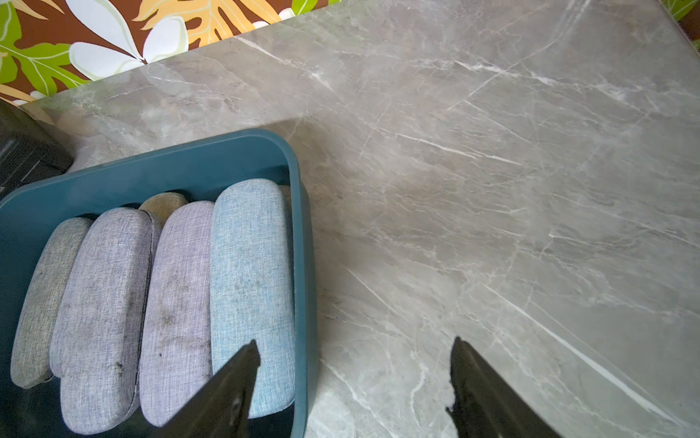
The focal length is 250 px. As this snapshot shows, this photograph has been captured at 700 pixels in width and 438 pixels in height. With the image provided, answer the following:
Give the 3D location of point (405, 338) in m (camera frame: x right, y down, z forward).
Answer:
(0.049, 0.096, 0.212)

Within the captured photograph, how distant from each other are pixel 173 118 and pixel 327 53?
0.774 ft

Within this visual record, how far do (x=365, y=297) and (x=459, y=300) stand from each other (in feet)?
0.266

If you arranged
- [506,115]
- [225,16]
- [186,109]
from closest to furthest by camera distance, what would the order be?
[506,115] < [186,109] < [225,16]

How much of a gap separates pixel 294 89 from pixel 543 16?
0.301 meters

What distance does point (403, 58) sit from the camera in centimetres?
30.1

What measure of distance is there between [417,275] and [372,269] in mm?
42

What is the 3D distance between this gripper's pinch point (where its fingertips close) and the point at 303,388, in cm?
7.6

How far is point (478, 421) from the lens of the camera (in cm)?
6.8

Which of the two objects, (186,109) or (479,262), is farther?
(186,109)

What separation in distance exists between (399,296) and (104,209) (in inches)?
13.91

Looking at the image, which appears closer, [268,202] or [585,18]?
[268,202]

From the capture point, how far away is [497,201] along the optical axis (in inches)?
9.04

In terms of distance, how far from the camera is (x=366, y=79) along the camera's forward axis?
30.3 cm

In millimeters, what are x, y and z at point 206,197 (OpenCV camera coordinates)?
(-166, -23, 287)

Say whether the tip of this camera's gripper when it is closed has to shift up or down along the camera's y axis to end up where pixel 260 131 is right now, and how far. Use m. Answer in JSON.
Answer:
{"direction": "up", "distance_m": 0.122}

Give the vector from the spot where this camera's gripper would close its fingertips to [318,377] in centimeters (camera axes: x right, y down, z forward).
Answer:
(-2.7, 7.9, 12.0)

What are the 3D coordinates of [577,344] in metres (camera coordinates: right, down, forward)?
(0.175, 0.089, 0.187)

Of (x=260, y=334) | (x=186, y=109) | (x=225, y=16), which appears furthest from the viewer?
(x=225, y=16)

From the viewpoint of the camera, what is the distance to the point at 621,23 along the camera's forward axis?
257 millimetres

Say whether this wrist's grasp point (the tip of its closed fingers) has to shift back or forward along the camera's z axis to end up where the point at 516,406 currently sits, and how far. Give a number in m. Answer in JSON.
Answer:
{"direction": "back", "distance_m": 0.035}

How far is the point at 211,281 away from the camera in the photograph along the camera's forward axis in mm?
180

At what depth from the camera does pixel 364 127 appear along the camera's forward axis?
0.283 m

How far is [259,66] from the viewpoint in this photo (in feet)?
1.144

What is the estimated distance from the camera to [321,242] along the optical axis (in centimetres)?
25.2

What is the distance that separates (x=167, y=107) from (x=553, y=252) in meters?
0.500
